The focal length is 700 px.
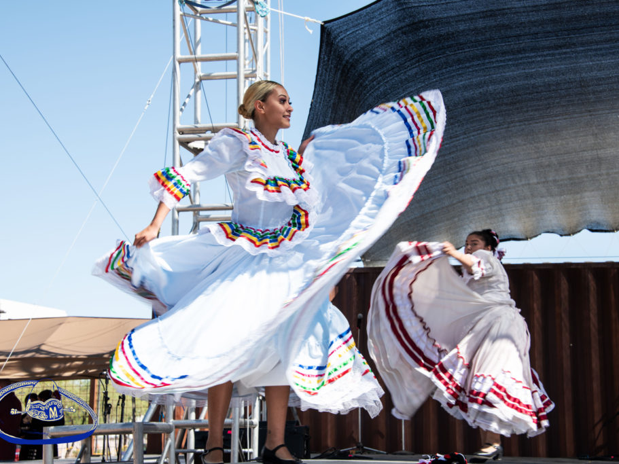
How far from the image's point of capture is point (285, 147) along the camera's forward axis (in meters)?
2.80

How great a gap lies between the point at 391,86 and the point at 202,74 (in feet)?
5.90

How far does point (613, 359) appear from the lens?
5.81 m

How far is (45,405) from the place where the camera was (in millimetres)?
2152

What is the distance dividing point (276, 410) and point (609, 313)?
4.38 meters

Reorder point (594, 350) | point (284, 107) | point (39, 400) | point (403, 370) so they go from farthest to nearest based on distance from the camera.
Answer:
point (594, 350)
point (403, 370)
point (284, 107)
point (39, 400)

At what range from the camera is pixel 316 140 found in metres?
3.08

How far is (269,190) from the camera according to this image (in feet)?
8.41

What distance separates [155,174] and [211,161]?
0.22 m

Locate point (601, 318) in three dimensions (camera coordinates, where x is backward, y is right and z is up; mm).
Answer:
(-5933, 2511, -741)

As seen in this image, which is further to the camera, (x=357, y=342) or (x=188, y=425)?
(x=357, y=342)

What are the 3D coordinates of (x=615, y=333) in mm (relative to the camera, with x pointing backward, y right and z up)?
(-5877, 2603, -868)

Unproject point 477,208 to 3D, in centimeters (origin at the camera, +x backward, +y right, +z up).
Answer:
(-574, 139, 20)

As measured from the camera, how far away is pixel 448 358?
3590 millimetres

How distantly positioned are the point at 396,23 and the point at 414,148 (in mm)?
1933

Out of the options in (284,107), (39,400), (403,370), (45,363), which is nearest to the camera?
(39,400)

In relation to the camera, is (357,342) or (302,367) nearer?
(302,367)

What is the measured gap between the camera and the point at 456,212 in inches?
228

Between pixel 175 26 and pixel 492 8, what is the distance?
2.71 metres

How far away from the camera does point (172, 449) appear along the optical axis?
9.44ft

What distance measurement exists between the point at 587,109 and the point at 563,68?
1.28 feet

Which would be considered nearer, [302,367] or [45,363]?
[302,367]

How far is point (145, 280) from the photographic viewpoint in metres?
2.49
